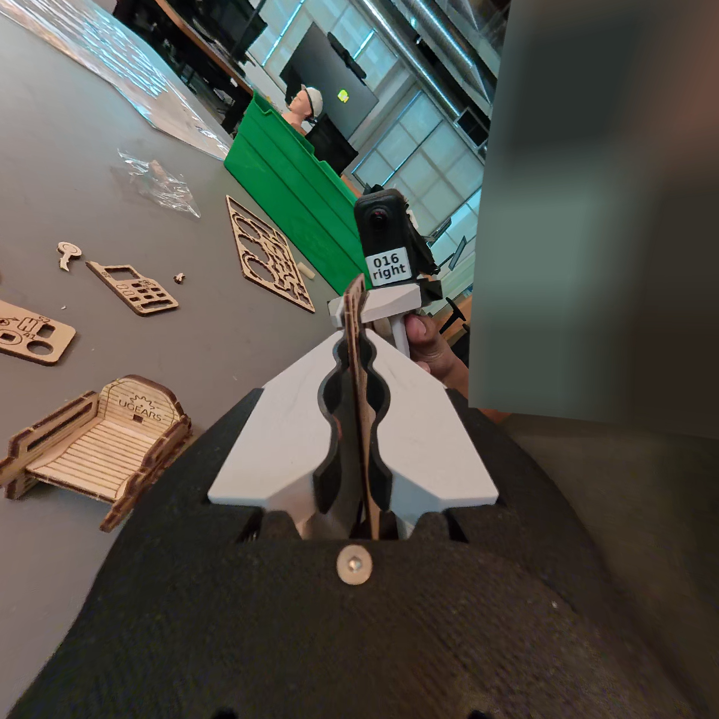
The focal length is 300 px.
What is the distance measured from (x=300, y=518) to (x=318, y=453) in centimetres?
1.5

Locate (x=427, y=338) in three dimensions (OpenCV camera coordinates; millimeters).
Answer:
(53, -16, 234)

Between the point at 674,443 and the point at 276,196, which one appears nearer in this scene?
the point at 674,443

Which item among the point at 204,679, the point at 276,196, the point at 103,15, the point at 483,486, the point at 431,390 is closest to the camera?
the point at 204,679

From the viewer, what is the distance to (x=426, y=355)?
10.01 inches

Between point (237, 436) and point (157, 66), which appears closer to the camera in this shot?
point (237, 436)

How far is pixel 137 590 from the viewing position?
0.165 feet

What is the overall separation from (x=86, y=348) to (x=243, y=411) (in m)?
0.10

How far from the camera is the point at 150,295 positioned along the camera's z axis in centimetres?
17.7

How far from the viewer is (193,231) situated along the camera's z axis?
0.26 meters

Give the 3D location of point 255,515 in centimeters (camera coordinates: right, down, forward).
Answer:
(-2.1, 3.2, 6.2)

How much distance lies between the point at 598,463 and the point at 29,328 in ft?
1.01

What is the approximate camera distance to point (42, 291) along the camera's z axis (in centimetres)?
13.5

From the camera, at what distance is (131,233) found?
20.2 cm

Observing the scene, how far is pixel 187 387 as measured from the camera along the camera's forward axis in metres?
0.16

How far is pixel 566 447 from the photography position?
224 mm

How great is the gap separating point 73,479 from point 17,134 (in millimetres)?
232
